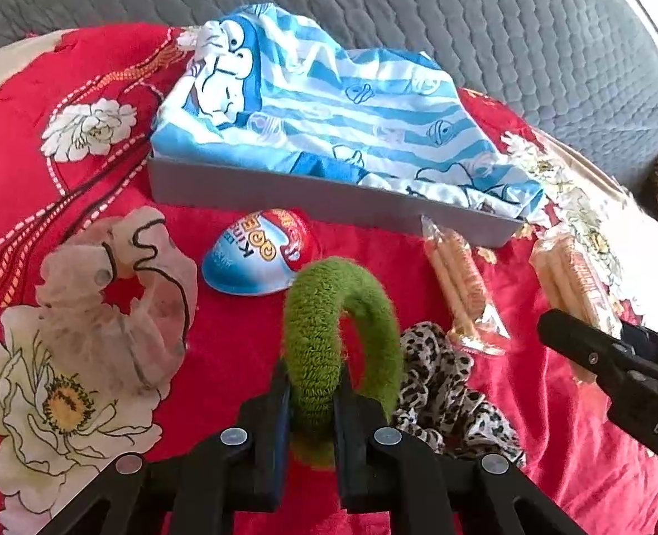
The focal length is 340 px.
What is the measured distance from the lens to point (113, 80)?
265 millimetres

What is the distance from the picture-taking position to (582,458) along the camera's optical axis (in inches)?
6.94

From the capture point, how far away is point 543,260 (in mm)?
153

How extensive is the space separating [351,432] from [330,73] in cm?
37.1

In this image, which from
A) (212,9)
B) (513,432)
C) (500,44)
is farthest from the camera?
(500,44)

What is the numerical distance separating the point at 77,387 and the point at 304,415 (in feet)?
0.431

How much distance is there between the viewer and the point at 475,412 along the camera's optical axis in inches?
6.56

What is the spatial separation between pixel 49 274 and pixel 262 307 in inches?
4.67

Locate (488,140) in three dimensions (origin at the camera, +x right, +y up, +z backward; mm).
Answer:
(164, 131, -310)

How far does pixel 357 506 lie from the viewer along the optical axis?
6.3cm

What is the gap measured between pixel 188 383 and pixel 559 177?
535mm

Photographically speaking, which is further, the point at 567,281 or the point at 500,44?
the point at 500,44

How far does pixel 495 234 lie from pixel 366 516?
0.241m

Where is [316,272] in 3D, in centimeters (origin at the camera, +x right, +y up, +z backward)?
(-0.4, -0.2, -12.5)

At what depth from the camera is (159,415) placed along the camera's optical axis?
0.142m

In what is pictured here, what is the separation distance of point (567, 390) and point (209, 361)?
256 mm

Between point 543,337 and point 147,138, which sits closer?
point 543,337

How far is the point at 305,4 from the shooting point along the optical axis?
47.8cm

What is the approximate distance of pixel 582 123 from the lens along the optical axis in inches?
28.42

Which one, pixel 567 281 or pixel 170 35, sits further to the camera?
pixel 170 35

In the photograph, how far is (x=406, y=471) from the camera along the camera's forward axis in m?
0.065

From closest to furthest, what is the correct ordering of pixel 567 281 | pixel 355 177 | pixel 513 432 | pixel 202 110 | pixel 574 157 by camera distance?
pixel 567 281
pixel 513 432
pixel 355 177
pixel 202 110
pixel 574 157

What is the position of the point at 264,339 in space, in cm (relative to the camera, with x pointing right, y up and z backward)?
(-3.6, -3.9, -18.5)
